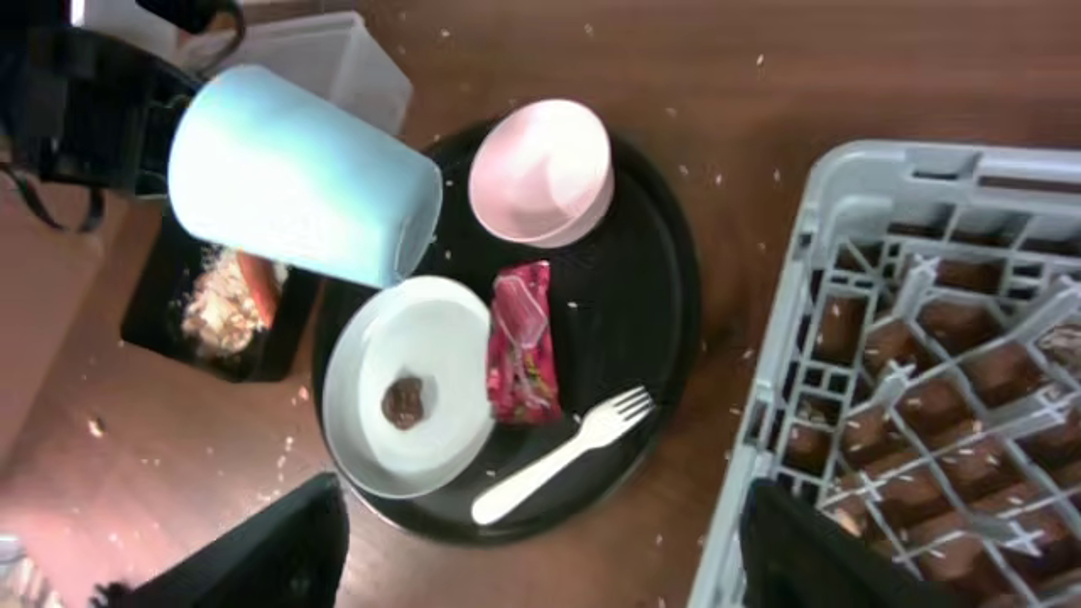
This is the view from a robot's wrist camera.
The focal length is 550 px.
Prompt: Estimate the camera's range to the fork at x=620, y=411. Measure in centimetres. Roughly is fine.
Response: About 39 centimetres

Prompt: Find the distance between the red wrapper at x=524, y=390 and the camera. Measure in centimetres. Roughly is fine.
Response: About 41 centimetres

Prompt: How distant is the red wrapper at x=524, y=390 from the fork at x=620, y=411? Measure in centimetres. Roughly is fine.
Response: About 7 centimetres

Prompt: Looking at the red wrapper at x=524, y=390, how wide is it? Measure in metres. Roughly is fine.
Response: About 0.05 metres

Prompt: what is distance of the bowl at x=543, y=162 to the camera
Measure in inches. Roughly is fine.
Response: About 19 inches

